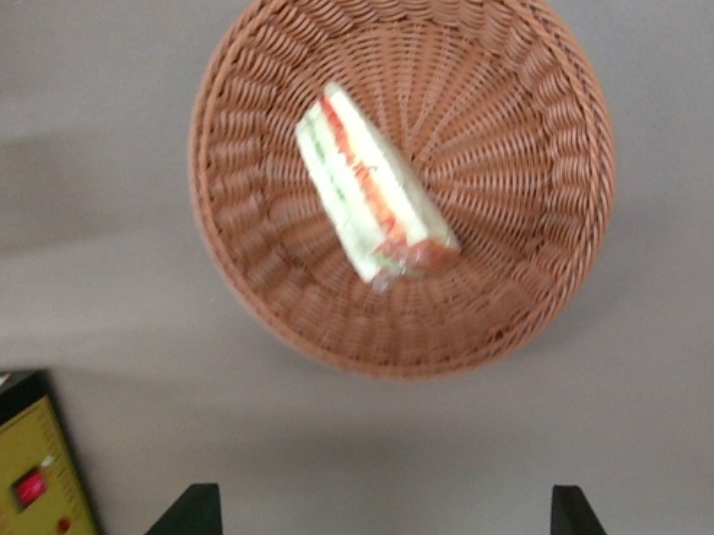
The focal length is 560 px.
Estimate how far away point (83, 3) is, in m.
0.405
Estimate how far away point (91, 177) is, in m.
0.447
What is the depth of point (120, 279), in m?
0.476
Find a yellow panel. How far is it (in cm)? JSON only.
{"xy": [22, 492], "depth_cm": 46.5}
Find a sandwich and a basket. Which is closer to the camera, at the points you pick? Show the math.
Sandwich: pixel (372, 187), depth ≈ 34.1 cm
Basket: pixel (530, 247), depth ≈ 43.3 cm
Compare the depths: 34.1 < 43.3
Answer: sandwich
